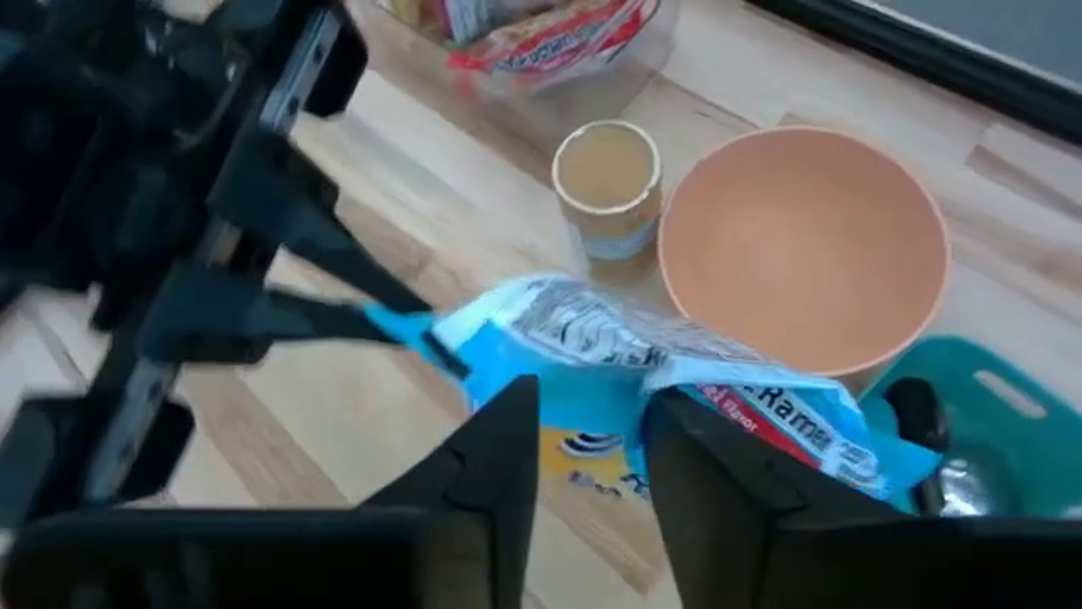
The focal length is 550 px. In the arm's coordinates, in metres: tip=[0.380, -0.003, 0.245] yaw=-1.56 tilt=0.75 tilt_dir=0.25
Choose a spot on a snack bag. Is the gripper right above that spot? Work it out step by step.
Snack bag: pixel (606, 352)
Spot straight below the gripper: (595, 401)
Gap right in the image: about 0.003 m
Gap up in the image: about 0.009 m
Image right, in the arm's axes = (cos(yaw), sin(yaw)) = (cos(-1.56), sin(-1.56)) = (0.011, -1.000)
Image up, in the arm's axes = (-sin(yaw), cos(yaw)) = (1.000, 0.011)
Move = gap right * image right + gap up * image up = 0.003 * (0.011, -1.000) + 0.009 * (1.000, 0.011) = (0.009, -0.003) m
New position = tip + move = (0.380, -0.003) + (0.009, -0.003) = (0.389, -0.006) m
Length of the move = sqrt(0.009^2 + (-0.003)^2) = 0.009 m
Lined up (within 0.02 m)? 0.009 < 0.02, so yes
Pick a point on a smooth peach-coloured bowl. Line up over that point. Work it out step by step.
Smooth peach-coloured bowl: pixel (805, 251)
Spot straight below the gripper: (595, 401)
Gap right in the image: about 0.112 m
Gap up in the image: about 0.142 m
Image right, in the arm's axes = (cos(yaw), sin(yaw)) = (cos(-1.56), sin(-1.56)) = (0.011, -1.000)
Image up, in the arm's axes = (-sin(yaw), cos(yaw)) = (1.000, 0.011)
Move = gap right * image right + gap up * image up = 0.112 * (0.011, -1.000) + 0.142 * (1.000, 0.011) = (0.143, -0.110) m
New position = tip + move = (0.380, -0.003) + (0.143, -0.110) = (0.523, -0.113) m
Length of the move = sqrt(0.143^2 + (-0.110)^2) = 0.180 m
Already lined up (within 0.02 m)? 0.180 >= 0.02, so no
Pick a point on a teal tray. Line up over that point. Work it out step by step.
Teal tray: pixel (1016, 425)
Spot straight below the gripper: (595, 401)
Gap right in the image: about 0.196 m
Gap up in the image: about 0.025 m (as if seen from straight overhead; perspective puts the point's pixel below the landing spot)
Image right, in the arm's axes = (cos(yaw), sin(yaw)) = (cos(-1.56), sin(-1.56)) = (0.011, -1.000)
Image up, in the arm's axes = (-sin(yaw), cos(yaw)) = (1.000, 0.011)
Move = gap right * image right + gap up * image up = 0.196 * (0.011, -1.000) + 0.025 * (1.000, 0.011) = (0.027, -0.196) m
New position = tip + move = (0.380, -0.003) + (0.027, -0.196) = (0.407, -0.199) m
Length of the move = sqrt(0.027^2 + (-0.196)^2) = 0.198 m
Already lined up (within 0.02 m)? 0.198 >= 0.02, so no
